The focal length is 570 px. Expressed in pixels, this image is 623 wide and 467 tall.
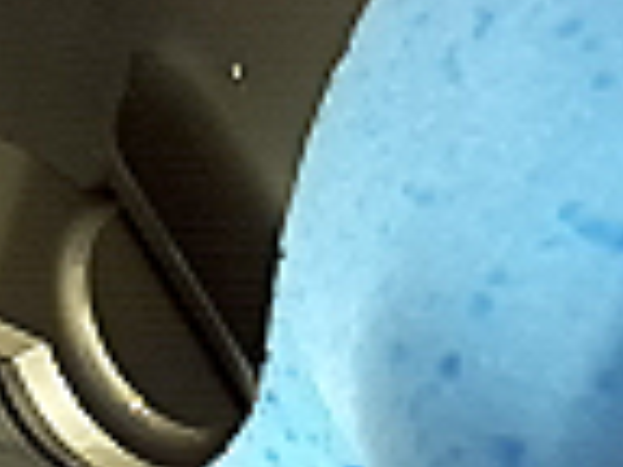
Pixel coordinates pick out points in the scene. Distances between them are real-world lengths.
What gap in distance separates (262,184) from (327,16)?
0.08 meters

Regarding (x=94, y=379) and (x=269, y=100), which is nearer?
(x=94, y=379)

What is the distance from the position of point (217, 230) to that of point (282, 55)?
80 mm

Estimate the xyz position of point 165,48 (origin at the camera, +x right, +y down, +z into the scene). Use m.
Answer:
(-0.066, -0.084, 0.265)

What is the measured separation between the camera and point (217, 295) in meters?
0.24

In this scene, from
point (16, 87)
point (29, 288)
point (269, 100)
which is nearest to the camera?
point (29, 288)

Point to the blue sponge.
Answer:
[600,230]

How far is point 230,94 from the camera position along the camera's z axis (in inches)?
9.99

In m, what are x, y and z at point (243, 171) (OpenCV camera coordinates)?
(-0.029, -0.027, 0.252)

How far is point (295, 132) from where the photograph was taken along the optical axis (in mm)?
248

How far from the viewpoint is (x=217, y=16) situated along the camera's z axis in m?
0.25

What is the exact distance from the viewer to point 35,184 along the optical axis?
213mm

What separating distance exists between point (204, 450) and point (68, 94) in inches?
8.31

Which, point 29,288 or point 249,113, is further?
point 249,113

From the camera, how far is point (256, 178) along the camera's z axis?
25.2 centimetres

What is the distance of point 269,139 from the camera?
0.25 metres

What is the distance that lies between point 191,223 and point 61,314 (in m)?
0.06

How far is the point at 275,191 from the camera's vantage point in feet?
0.84
